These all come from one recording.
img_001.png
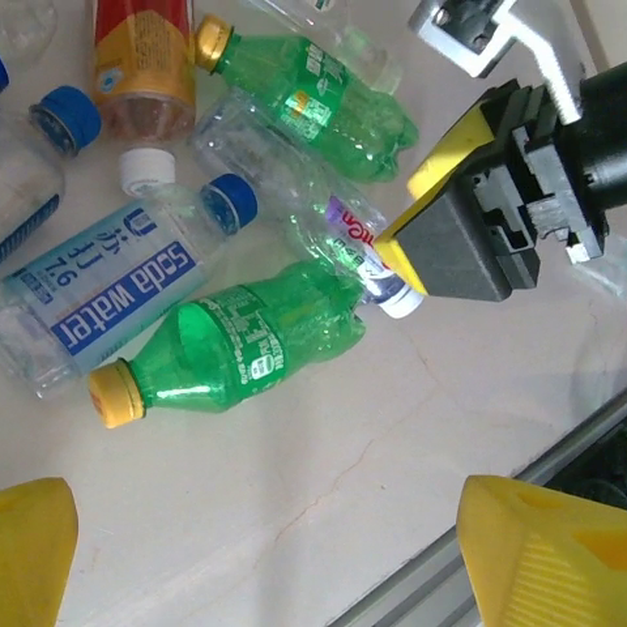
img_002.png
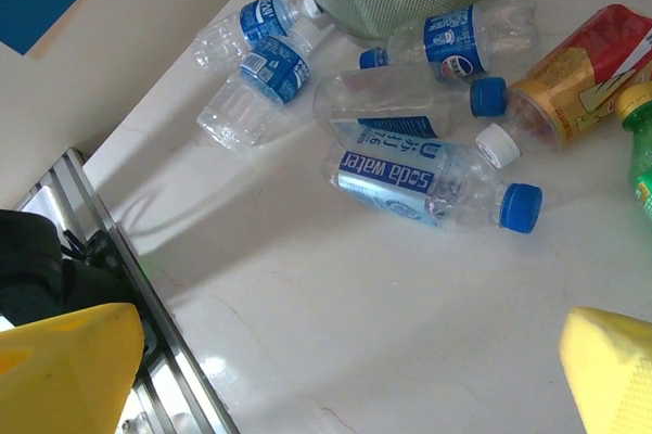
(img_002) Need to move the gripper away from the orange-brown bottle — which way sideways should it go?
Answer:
left
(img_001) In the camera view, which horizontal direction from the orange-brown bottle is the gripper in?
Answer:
right
